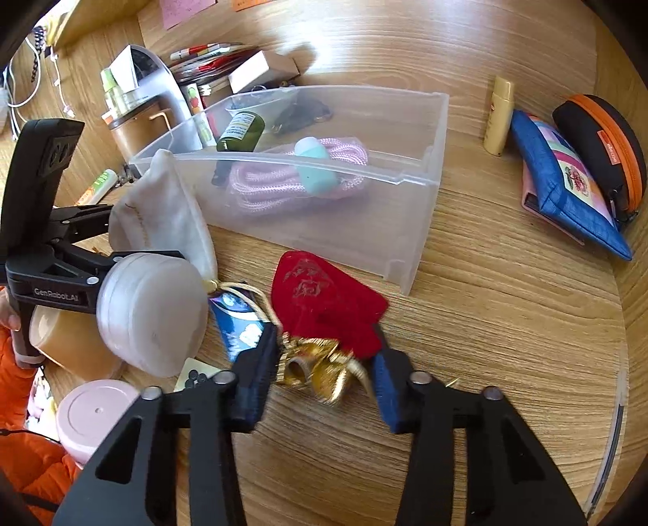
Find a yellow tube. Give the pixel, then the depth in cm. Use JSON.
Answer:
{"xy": [500, 113], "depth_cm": 18.5}

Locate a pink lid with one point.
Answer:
(97,417)

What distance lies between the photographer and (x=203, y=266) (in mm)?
154

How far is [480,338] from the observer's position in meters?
0.117

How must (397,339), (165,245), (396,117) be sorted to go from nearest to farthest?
(397,339), (165,245), (396,117)

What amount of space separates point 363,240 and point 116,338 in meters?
0.135

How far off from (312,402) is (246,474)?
0.054 m

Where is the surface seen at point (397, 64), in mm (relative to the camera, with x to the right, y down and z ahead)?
(101, -266, 233)

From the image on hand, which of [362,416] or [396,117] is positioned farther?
[396,117]

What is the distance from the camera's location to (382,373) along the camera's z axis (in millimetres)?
85

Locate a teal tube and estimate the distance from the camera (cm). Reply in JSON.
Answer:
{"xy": [316, 166], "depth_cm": 9.9}

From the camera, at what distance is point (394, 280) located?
0.466ft

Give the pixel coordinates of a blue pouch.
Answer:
[567, 182]

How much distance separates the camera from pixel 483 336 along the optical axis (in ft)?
0.385

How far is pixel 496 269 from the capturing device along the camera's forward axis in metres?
0.141

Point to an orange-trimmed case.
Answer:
[604,142]

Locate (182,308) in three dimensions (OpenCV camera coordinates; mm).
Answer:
(-73, 20, 117)

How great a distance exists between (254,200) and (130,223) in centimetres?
10.1

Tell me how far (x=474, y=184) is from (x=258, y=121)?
0.238m

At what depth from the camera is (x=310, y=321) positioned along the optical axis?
101mm

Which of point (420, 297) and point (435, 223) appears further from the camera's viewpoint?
point (435, 223)

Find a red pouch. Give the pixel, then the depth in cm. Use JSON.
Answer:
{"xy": [324, 300], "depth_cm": 10.5}

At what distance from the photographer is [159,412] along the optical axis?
0.180ft
